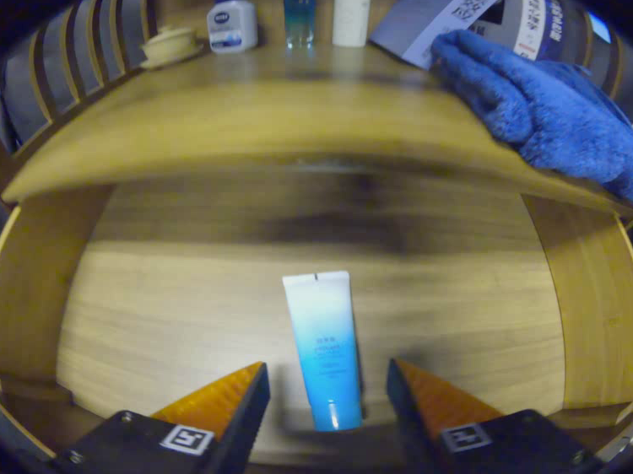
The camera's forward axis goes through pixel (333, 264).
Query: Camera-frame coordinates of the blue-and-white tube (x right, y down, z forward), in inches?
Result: (-0.2, 2.3, 6.3)
